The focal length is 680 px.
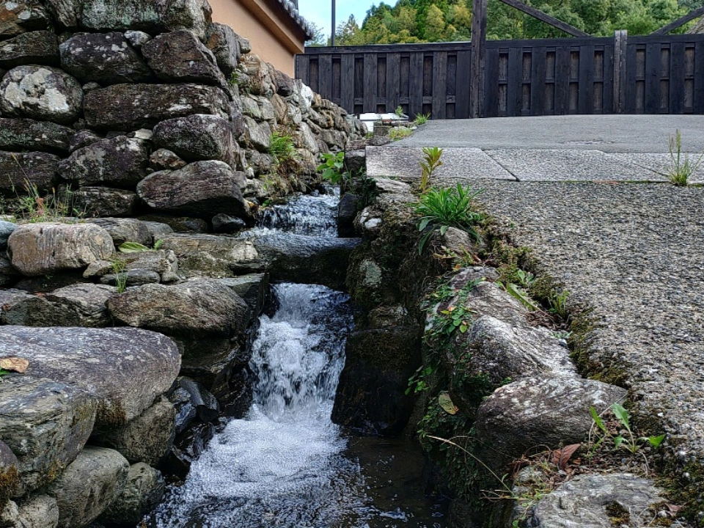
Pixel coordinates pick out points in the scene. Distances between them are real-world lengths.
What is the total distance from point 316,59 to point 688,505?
487 inches

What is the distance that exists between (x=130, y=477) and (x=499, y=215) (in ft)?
8.16

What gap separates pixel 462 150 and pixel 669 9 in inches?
1065

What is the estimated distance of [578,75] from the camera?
43.2 feet

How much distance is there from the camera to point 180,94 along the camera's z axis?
5.32m

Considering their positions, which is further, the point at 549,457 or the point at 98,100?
the point at 98,100

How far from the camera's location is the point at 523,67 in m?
13.1

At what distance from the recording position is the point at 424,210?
13.0 ft

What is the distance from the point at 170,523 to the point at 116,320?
3.87ft

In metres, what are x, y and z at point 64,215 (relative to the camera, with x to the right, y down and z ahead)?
(-2.22, -0.38, 5.19)

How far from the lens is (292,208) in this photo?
20.9 feet

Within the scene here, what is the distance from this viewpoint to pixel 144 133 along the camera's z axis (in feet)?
17.6

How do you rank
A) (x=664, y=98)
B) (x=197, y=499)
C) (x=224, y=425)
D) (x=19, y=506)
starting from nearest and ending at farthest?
(x=19, y=506) → (x=197, y=499) → (x=224, y=425) → (x=664, y=98)

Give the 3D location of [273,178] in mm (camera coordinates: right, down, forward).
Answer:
(-792, -857, 6818)

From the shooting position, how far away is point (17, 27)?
540 cm

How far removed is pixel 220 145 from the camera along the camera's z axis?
528 cm

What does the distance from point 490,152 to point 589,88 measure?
24.5 ft

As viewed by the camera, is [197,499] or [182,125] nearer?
[197,499]

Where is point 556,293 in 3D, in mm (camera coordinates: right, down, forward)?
(898, 131, 3026)

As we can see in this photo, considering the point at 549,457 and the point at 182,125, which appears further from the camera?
the point at 182,125

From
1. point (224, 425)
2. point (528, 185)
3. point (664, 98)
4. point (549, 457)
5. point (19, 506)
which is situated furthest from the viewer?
point (664, 98)

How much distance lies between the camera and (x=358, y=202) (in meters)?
5.71

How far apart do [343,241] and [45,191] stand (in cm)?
244
